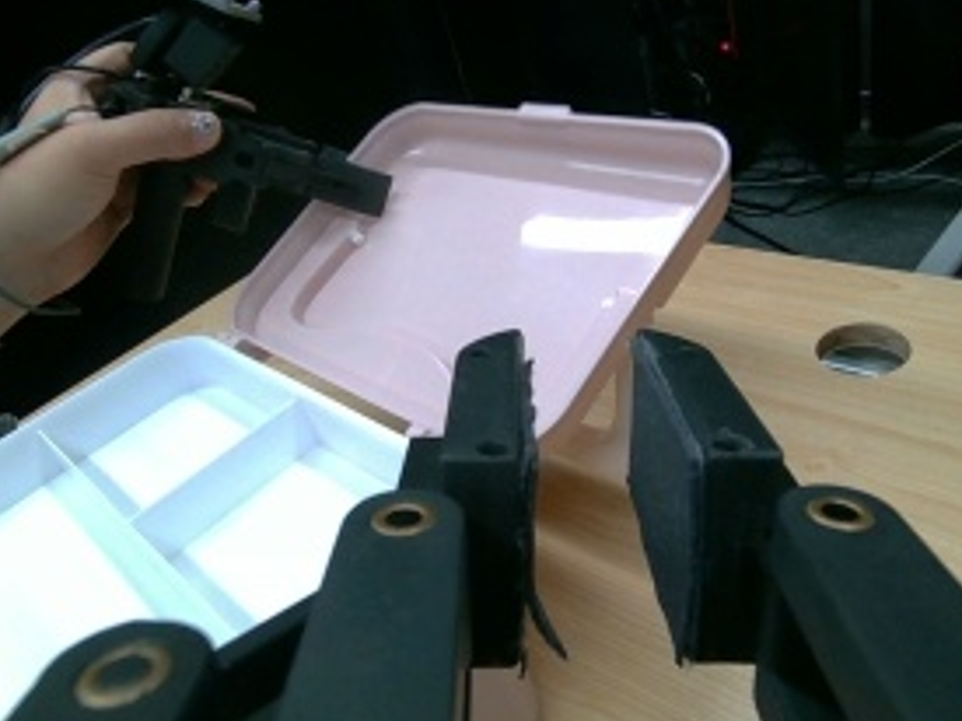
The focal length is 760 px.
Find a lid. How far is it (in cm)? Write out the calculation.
Location: (540, 232)
Edges: (376, 400), (581, 117)
Apparent size = √((581 − 376)² + (400 − 117)²) = 349 px
True size ≈ 16.3 cm
Depth = focal length × true size / apparent size = 760 × 16.3 / 349 = 35.5 cm
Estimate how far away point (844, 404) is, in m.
0.400
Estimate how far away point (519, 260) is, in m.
0.350
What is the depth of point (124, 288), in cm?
41.2
